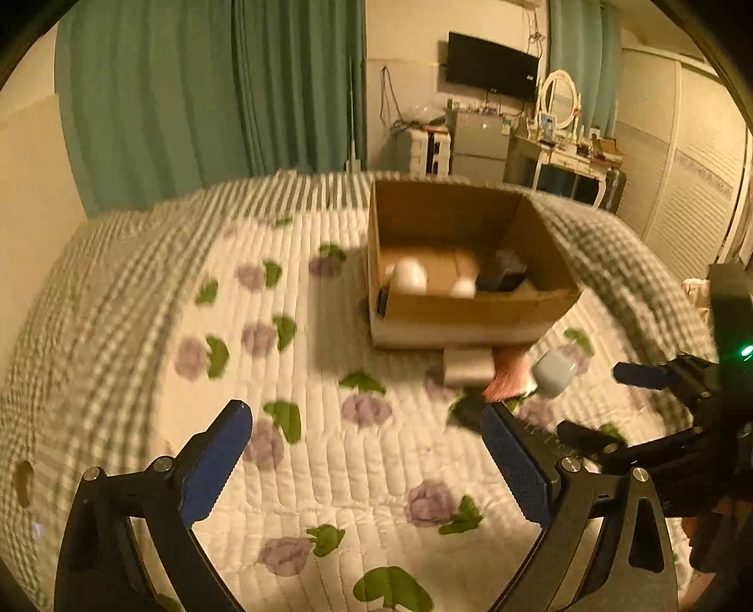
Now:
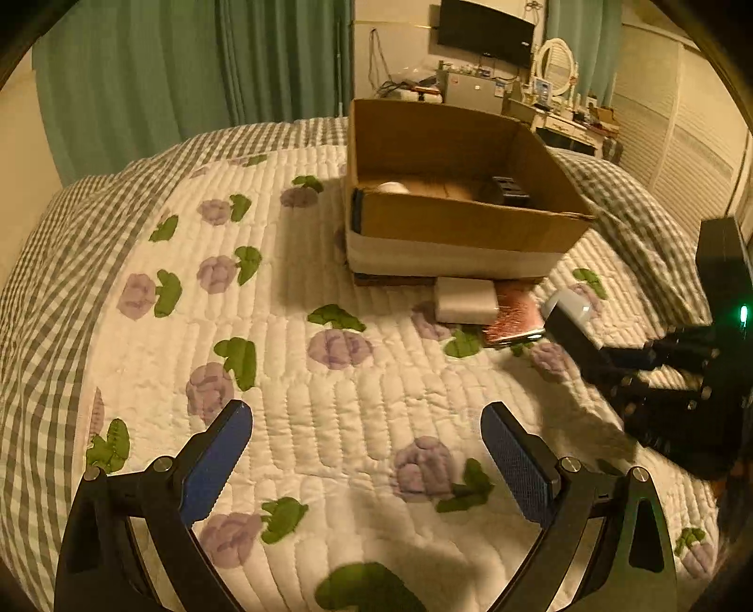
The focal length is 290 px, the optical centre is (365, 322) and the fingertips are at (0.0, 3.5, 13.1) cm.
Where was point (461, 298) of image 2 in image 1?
[464, 365]
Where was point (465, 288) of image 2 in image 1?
[467, 356]
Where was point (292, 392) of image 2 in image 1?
[331, 445]
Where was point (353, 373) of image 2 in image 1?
[377, 430]
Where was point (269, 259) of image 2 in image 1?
[303, 327]
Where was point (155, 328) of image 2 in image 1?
[210, 389]
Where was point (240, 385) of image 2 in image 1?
[288, 439]
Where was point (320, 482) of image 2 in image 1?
[352, 512]
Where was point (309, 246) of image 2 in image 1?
[336, 316]
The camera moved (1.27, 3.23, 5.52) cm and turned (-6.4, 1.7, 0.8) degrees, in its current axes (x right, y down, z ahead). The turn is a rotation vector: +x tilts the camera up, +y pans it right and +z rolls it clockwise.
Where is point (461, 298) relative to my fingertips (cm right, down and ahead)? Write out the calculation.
In image 1: (464, 365)
Lens distortion: too large to triangulate
Estimated depth ~ 23.5 cm
Right of the camera ~ 8.1 cm
Down from the camera ~ -2.0 cm
Offset = (right, down, depth) - fingertips = (8.1, -2.0, 23.5) - (0.0, 3.5, 13.1) = (8.1, -5.5, 10.4) cm
Between the fingers? no
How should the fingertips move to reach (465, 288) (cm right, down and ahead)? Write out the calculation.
In image 1: (467, 356)
Lens distortion: too large to triangulate
Estimated depth ~ 24.0 cm
Right of the camera ~ 8.6 cm
Down from the camera ~ -3.0 cm
Offset = (right, down, depth) - fingertips = (8.6, -3.0, 24.0) - (0.0, 3.5, 13.1) = (8.6, -6.5, 10.9) cm
Between the fingers? no
